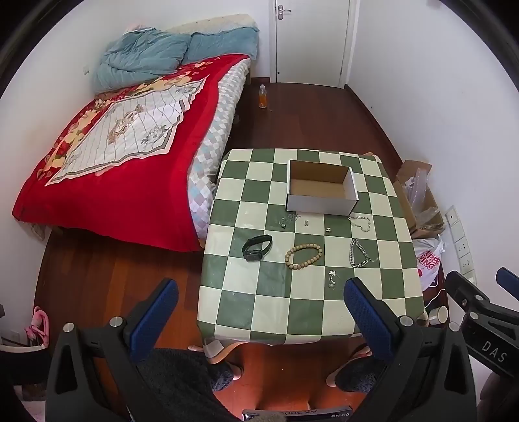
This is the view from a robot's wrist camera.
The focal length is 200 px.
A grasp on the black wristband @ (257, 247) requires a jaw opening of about 7 cm.
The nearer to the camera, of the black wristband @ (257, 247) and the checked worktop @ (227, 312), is the checked worktop.
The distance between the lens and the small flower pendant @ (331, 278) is 42 cm.
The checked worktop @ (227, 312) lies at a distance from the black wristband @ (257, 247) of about 16 cm.
